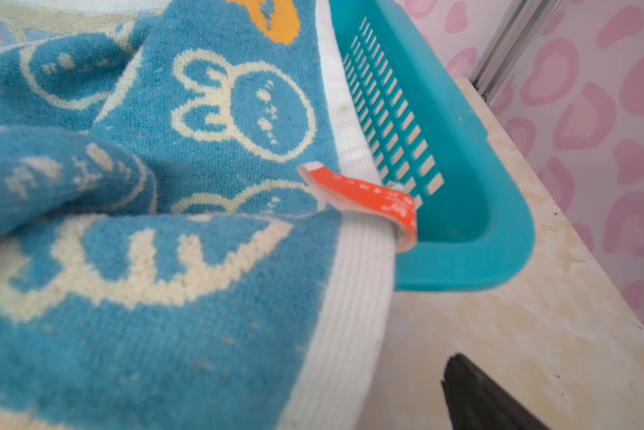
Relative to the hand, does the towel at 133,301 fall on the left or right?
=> left
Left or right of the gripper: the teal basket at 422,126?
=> right
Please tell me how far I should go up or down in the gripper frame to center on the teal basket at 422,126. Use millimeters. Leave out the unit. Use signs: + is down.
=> -55
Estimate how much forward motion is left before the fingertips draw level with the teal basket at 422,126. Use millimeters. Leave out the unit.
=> 80
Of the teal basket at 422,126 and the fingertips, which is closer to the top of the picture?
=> the teal basket at 422,126
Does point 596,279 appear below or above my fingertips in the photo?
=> above
